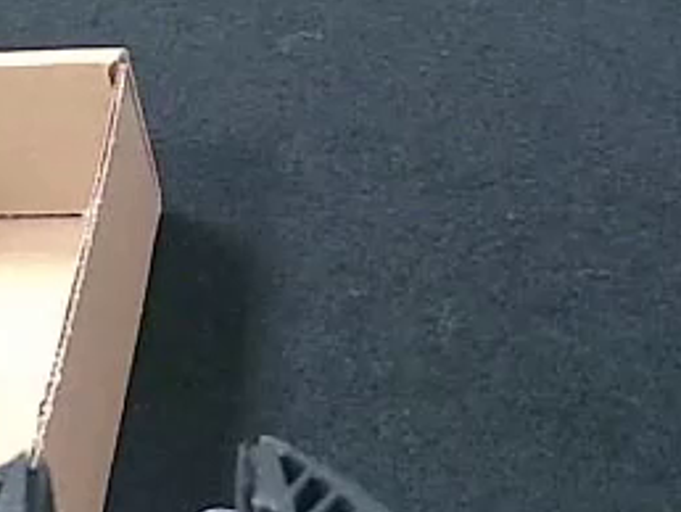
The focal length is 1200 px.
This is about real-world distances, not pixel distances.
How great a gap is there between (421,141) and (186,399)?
93 mm

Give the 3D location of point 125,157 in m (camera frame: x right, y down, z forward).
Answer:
(-0.048, -0.022, 0.266)

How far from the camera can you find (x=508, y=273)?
0.277m

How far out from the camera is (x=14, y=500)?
0.118m

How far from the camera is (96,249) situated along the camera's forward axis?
239 millimetres

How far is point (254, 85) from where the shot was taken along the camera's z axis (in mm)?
330

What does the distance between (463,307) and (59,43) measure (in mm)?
155

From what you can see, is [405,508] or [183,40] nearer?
[405,508]

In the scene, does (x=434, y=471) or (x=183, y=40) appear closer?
(x=434, y=471)

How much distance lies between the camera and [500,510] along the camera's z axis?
0.783 feet

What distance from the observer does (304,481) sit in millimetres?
123

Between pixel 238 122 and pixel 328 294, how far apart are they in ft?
0.216

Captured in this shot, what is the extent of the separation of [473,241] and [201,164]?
0.244 feet

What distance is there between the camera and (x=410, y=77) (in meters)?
0.325

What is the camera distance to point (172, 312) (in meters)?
0.279

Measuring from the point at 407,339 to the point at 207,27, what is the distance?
128mm

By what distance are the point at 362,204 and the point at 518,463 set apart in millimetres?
80

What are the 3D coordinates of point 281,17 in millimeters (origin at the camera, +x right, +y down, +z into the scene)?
(-17, -68, 348)

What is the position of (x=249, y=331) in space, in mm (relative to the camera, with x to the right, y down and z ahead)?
(-21, 17, 273)

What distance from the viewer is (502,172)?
29.8cm

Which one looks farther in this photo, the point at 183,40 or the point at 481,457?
the point at 183,40
